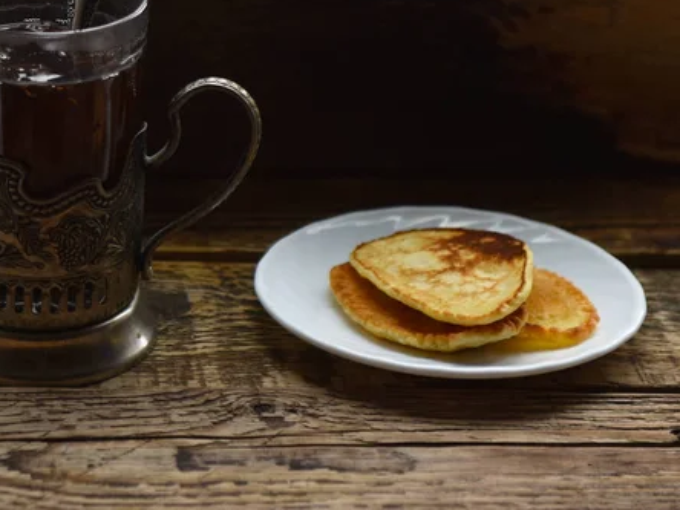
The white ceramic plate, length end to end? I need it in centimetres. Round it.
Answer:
That's around 14 cm.
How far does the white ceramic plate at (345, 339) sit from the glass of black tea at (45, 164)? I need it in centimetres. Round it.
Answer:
Estimated: 12 cm.
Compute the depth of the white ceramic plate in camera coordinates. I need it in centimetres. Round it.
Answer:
Depth: 76 cm.
